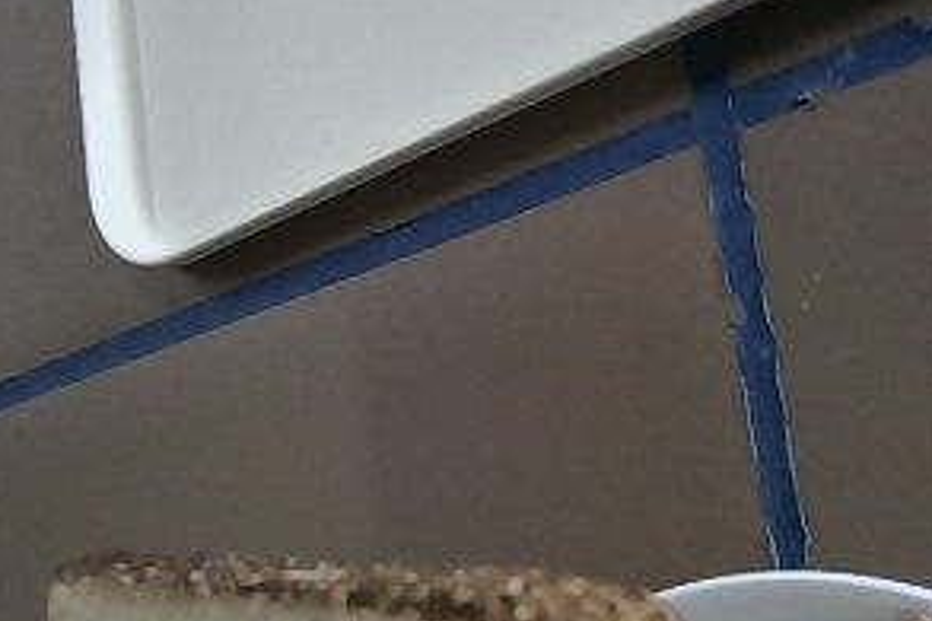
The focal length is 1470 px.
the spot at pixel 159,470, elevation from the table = 0.00m
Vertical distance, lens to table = 0.29m
